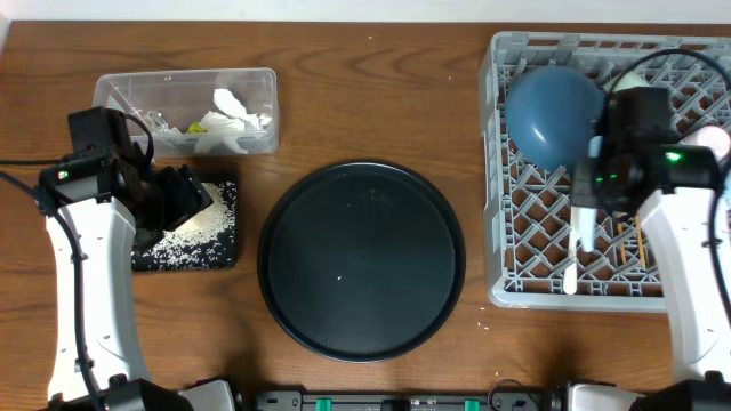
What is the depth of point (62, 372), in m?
0.399
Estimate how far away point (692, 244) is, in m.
0.458
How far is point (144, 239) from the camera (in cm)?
66.8
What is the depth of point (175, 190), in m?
0.672
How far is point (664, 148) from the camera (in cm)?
50.9
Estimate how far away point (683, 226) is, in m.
0.467
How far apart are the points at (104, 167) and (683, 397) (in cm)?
53.4
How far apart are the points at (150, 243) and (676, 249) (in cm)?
61.5
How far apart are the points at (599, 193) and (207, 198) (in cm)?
50.1
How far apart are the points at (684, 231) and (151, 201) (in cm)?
55.3
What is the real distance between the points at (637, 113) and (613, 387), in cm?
36.1
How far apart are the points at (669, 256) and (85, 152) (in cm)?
59.0
